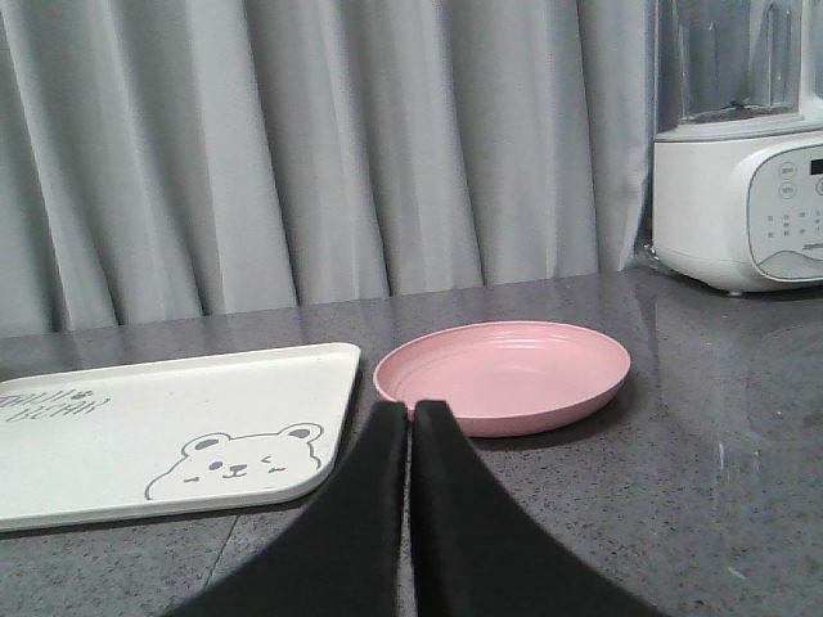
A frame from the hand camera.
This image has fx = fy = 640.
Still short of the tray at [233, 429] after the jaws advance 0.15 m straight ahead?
Yes.
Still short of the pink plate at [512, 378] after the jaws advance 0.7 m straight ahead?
No.
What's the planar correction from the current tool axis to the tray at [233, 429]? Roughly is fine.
Left by 14 cm, down by 21 cm.
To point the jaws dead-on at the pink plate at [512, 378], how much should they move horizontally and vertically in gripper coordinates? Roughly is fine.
Right by 9 cm, down by 19 cm.
